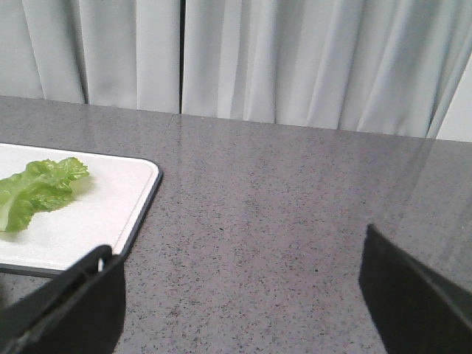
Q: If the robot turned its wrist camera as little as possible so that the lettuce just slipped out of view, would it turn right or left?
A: Right.
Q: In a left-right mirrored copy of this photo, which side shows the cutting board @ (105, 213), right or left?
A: Right.
